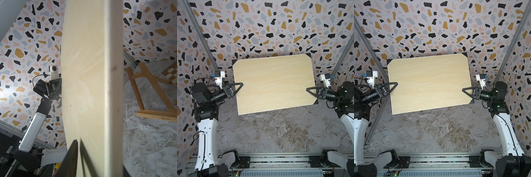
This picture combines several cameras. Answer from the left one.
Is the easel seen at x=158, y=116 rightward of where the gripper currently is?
yes

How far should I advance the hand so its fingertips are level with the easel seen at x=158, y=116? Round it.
roughly 10 in

